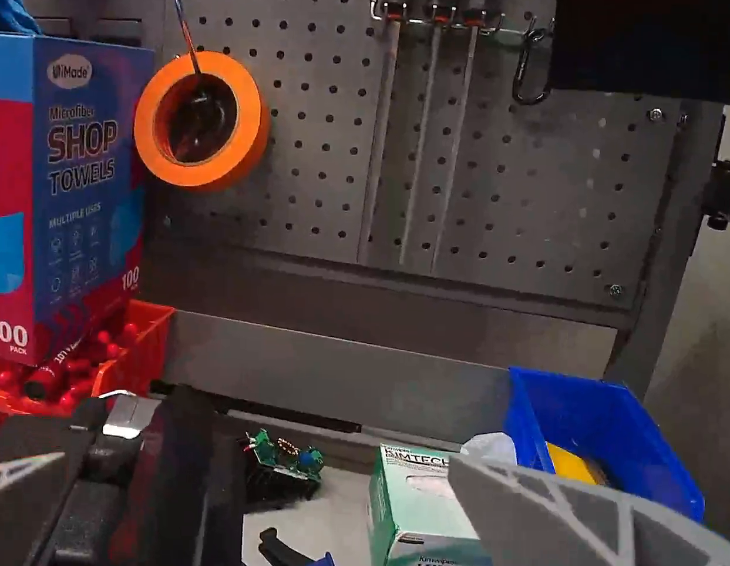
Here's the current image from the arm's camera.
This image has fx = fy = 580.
### What's the z-distance of the Kimtech box at (421,540) from the camera in centimeters? Round it. Say it as you would aloud.
Forty-one centimetres.

### Which is the more distant of point (295,191) and point (724,556)?
Point (295,191).

### Is it the case that point (103,317) is closer to the camera than point (376,320)? Answer yes or no.
Yes.

### Less than 30 centimetres from the camera: is that where point (252,503) is? Answer yes or no.
No.

